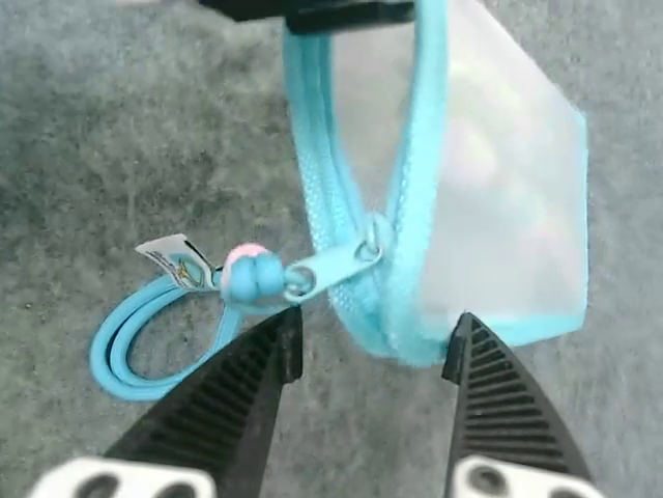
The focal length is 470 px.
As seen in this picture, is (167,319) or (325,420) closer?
(167,319)

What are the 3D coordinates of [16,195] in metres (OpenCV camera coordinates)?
(-0.119, -0.020, 0.171)

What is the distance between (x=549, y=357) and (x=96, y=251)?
0.25m

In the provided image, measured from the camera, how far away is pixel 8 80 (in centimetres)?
17.1

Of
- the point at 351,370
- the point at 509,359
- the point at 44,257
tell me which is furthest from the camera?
the point at 351,370

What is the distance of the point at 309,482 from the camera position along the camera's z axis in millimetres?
212

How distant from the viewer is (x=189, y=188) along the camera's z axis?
0.644ft

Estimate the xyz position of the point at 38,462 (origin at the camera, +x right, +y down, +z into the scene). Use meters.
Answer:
(-0.111, 0.078, 0.170)

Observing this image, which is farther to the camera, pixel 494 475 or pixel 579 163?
pixel 579 163

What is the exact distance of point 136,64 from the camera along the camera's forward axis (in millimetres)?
190

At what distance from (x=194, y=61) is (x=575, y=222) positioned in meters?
0.23

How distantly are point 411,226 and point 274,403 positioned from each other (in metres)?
0.06

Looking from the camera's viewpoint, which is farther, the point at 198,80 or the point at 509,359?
the point at 198,80

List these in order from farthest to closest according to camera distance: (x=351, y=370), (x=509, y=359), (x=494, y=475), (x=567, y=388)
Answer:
(x=567, y=388)
(x=351, y=370)
(x=509, y=359)
(x=494, y=475)

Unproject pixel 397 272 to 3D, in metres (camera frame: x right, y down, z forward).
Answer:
(0.015, 0.006, 0.125)

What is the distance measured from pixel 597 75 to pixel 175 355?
31.3 cm

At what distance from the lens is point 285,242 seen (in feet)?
0.70

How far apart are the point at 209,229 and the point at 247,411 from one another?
11.9 centimetres

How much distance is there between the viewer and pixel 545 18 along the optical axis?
296 millimetres

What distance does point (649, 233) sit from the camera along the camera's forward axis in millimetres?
326

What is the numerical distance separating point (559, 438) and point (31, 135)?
0.19 meters

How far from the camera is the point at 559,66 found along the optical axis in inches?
11.75

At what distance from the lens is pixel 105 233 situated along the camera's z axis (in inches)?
7.18
